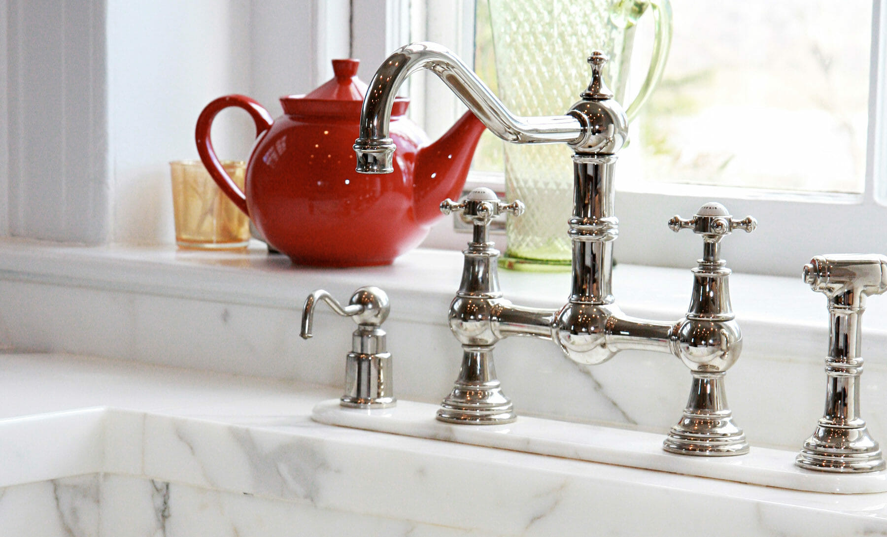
How far are the red teapot at pixel (328, 179) and the chrome kitchen faucet at pixel (592, 259) from each other in m? around 0.38m
From this photo, how wide is the chrome kitchen faucet in m? around 0.29m
Estimate the red teapot's real width, not how big it looks in the image. Report lengths in m. around 0.27m
How wide does the hand have to open to take the amber glass votive in m? around 0.08m
Is the width of the ribbed faucet column above 0.1m? Yes or no? no
Measure longest side of the ribbed faucet column. Report lengths in m. around 0.12m
Figure out whether the chrome kitchen faucet or the teapot lid is nearer the camera. the chrome kitchen faucet
